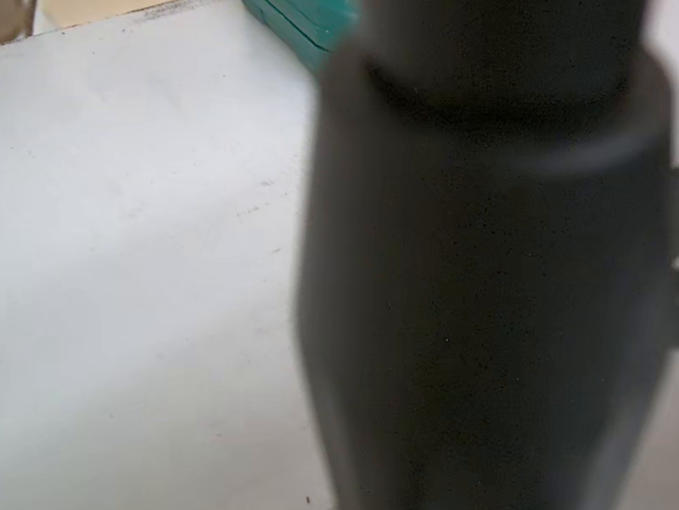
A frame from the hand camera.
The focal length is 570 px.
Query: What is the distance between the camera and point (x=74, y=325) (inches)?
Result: Depth: 9.5 in.
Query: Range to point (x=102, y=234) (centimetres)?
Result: It's about 27.7 cm away.
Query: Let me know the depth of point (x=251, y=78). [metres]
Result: Estimated at 0.372 m.
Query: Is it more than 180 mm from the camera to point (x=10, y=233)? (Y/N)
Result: Y
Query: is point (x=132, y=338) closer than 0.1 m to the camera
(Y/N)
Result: N
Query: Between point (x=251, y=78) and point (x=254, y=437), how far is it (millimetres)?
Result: That's roughly 237 mm.
